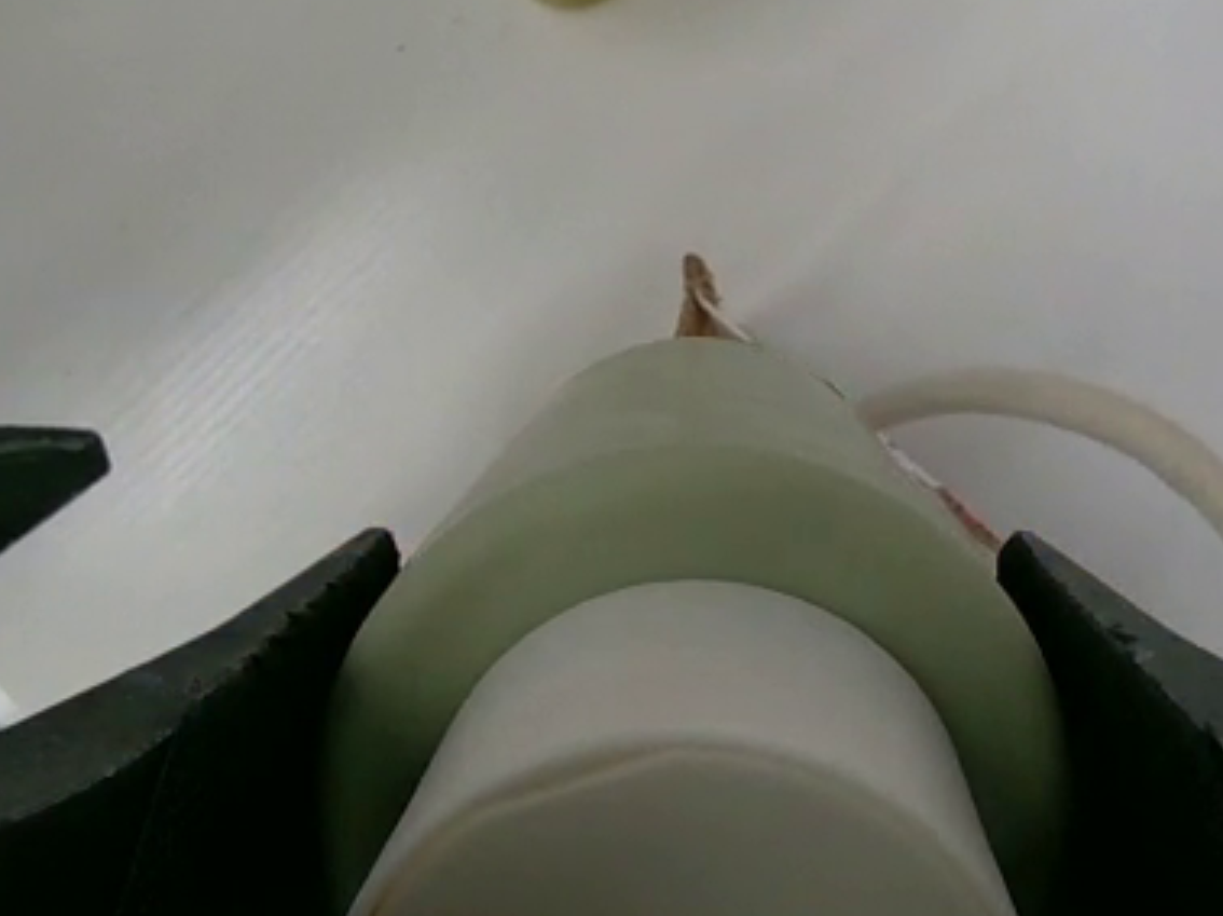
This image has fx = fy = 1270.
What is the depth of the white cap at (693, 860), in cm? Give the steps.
True size ≈ 3.9 cm
Edge pixels: (376, 860), (991, 860)
Size in pixels = 991 - 376 = 615 px
Depth = focal length × true size / size in pixels = 1270 × 3.9 / 615 = 8.1 cm
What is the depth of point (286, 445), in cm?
48.0
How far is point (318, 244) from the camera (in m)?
0.492
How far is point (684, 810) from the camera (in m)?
0.078
